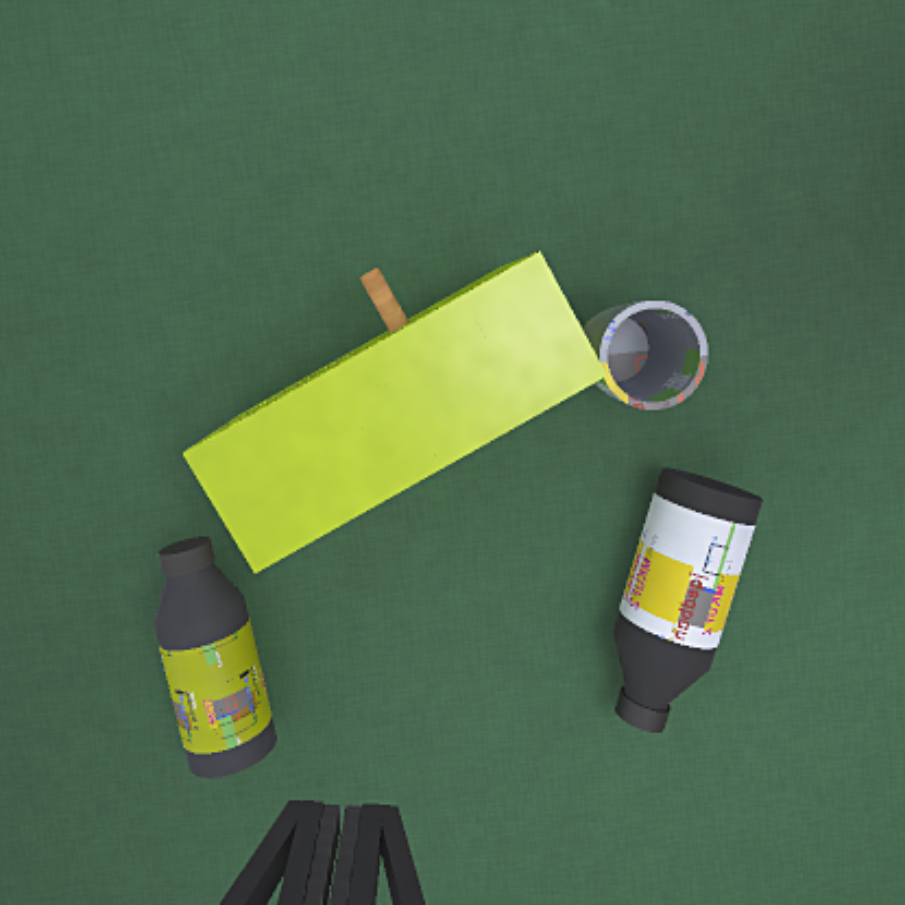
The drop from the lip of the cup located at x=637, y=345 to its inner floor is 7 centimeters.
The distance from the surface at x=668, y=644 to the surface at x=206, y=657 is 26 centimeters.
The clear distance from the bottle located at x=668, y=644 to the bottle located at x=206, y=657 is 20 centimeters.
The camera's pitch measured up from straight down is 11 deg.
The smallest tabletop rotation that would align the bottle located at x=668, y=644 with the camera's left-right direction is 74 deg.
